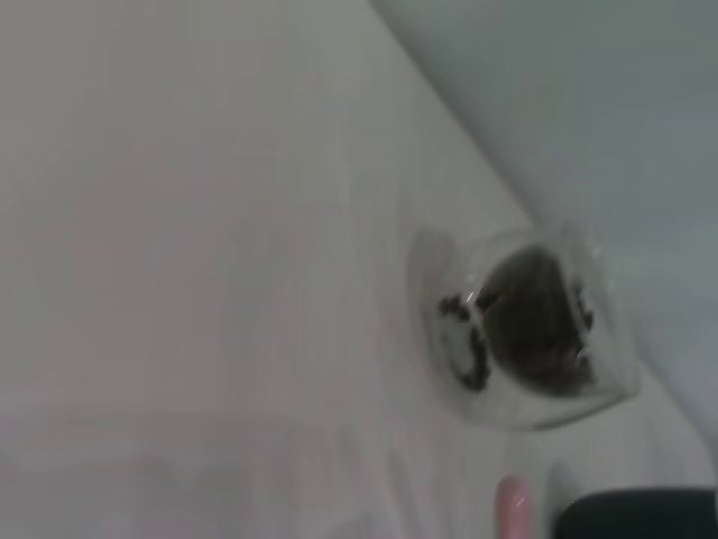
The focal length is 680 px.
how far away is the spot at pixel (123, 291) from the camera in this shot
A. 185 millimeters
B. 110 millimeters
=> A
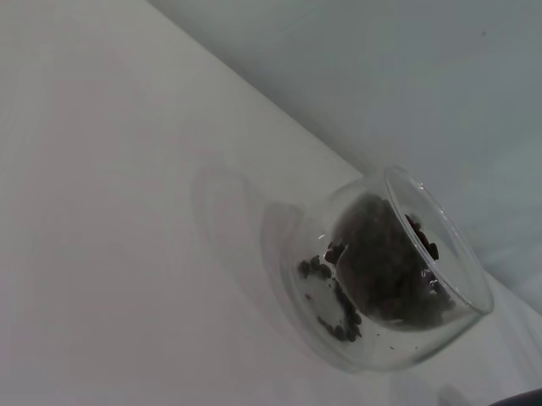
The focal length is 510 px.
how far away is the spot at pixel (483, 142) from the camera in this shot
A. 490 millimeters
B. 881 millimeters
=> A
